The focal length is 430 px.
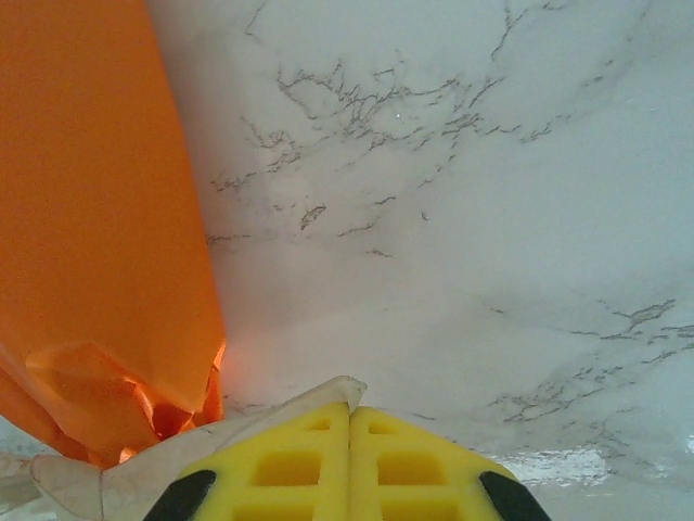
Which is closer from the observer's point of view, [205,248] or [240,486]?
[240,486]

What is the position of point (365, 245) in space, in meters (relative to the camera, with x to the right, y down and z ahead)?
(0.008, -0.008, 0.179)

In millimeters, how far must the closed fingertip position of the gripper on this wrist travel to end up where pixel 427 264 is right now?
91

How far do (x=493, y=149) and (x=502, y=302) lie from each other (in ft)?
0.19

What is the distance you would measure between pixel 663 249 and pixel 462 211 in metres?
0.07

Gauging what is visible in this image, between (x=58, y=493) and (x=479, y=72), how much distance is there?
0.23 meters

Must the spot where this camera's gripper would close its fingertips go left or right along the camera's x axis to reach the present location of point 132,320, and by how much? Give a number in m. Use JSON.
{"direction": "left", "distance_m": 0.079}

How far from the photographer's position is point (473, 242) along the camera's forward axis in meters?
0.16

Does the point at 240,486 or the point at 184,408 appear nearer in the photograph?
the point at 240,486

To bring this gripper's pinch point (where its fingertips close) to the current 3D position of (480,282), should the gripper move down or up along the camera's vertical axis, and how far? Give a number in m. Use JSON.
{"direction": "up", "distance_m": 0.029}

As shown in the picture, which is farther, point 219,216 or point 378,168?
point 219,216

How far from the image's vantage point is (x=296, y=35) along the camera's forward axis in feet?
0.59

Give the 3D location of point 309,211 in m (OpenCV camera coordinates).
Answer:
(-0.016, -0.023, 0.186)

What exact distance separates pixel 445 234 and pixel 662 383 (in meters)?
0.09

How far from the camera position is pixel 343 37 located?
0.17m

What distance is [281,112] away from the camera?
186mm

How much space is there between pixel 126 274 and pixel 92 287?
0.01m

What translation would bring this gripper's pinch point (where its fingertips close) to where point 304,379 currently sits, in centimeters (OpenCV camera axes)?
(-2.0, 1.7, 10.2)

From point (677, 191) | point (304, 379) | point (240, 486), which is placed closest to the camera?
point (240, 486)

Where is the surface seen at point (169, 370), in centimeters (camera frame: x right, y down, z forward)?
(-6.9, 4.2, 16.6)

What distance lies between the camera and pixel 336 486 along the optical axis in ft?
0.20

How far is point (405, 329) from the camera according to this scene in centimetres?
17.6

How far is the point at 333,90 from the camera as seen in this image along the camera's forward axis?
0.18 m

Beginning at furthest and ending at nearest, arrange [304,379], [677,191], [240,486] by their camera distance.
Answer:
1. [304,379]
2. [677,191]
3. [240,486]

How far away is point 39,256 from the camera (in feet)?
0.44

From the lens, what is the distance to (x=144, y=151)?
0.16 m
